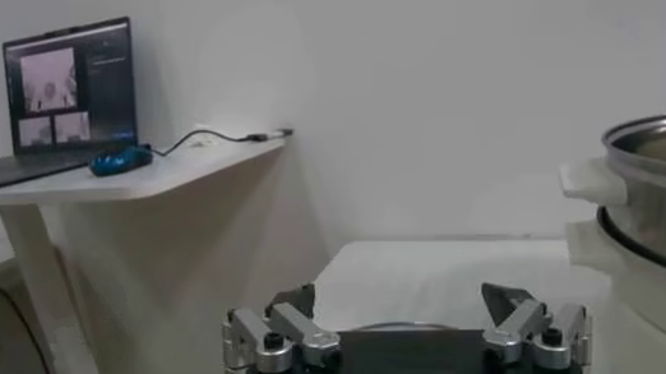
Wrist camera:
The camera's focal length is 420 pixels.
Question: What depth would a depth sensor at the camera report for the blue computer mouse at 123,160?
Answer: 571 mm

